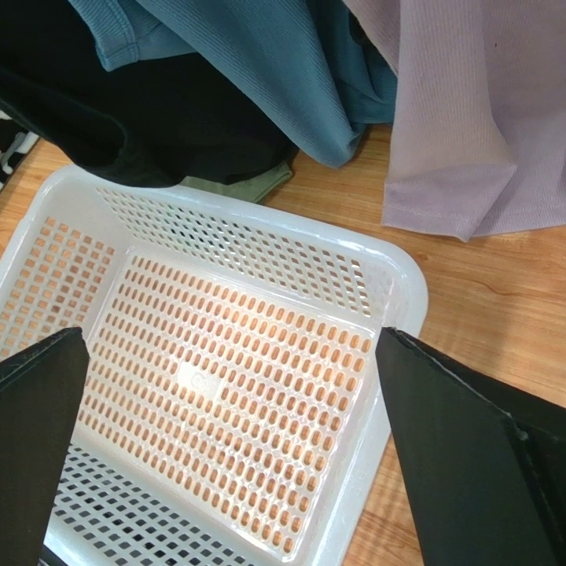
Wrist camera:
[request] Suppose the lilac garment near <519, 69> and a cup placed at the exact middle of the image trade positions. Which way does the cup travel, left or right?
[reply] right
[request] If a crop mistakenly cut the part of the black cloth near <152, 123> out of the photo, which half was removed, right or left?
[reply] left
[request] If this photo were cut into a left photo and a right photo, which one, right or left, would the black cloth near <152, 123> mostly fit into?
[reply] left
